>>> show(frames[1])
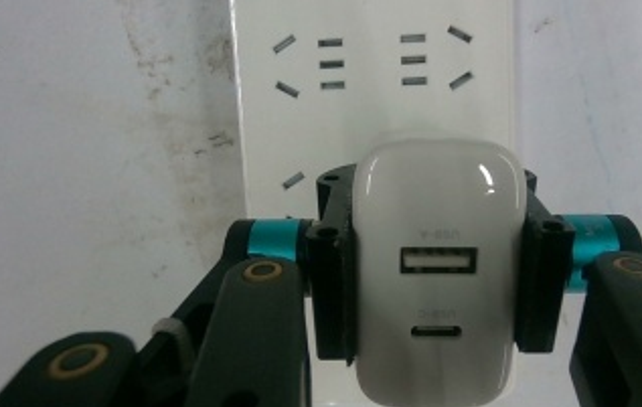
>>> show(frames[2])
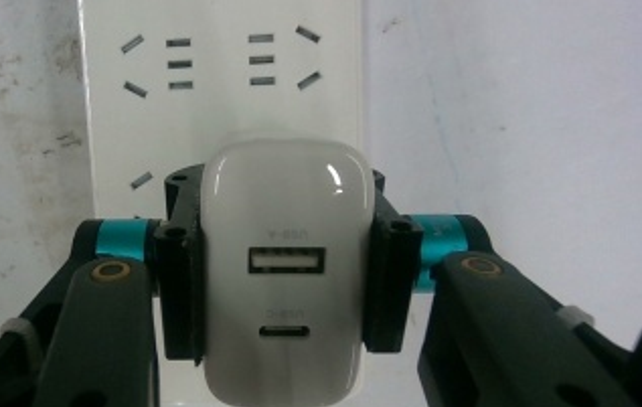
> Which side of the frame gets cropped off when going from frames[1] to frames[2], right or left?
left
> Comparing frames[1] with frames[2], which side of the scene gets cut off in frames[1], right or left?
right
